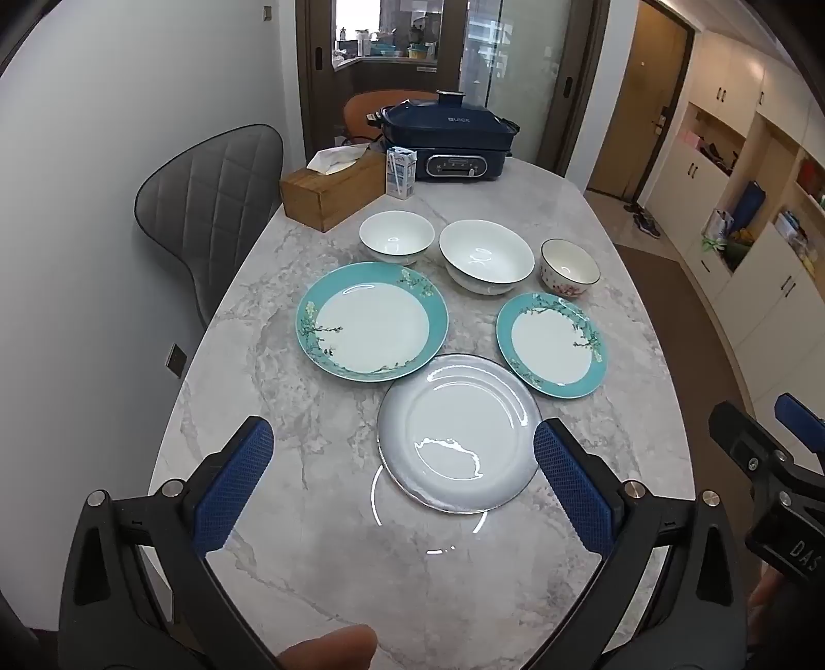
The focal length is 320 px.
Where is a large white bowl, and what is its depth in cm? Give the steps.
Position in the image: (486, 257)
Edges: (443, 229), (530, 273)
Size in pixels = √((530 − 443)² + (273 − 229)²) = 97 px
Actual size ≈ 18.2 cm
Distance = focal length × actual size / size in pixels = 320 × 18.2 / 97 = 60.0 cm
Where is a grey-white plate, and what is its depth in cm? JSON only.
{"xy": [458, 433], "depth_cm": 39.6}
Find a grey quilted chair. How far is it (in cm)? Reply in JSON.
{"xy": [205, 205], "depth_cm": 70.5}
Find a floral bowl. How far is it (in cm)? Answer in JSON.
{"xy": [570, 268], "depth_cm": 59.3}
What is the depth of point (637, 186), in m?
2.34
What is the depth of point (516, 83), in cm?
124.9
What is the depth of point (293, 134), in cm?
149.5
